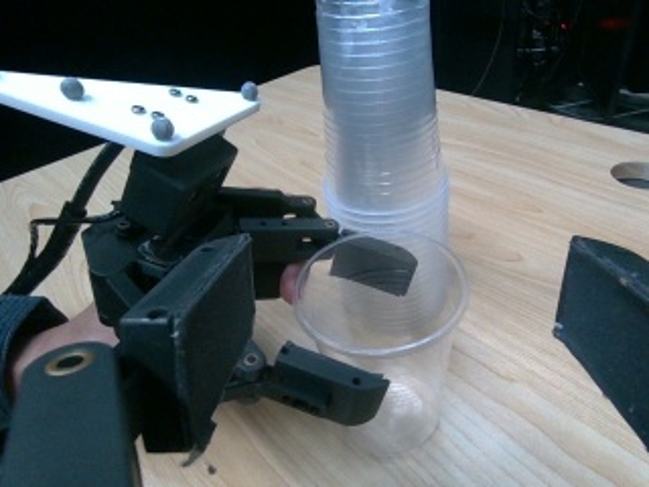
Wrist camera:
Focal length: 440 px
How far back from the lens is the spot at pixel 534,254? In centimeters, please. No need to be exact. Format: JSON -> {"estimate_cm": 31}
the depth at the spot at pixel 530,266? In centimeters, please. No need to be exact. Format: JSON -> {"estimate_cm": 30}
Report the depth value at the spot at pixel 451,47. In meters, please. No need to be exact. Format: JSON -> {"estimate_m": 1.53}
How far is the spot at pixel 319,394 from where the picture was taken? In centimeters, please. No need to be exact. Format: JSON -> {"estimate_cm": 15}
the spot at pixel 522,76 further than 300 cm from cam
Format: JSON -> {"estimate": false}
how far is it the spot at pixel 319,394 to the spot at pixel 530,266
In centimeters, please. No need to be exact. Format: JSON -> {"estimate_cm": 21}
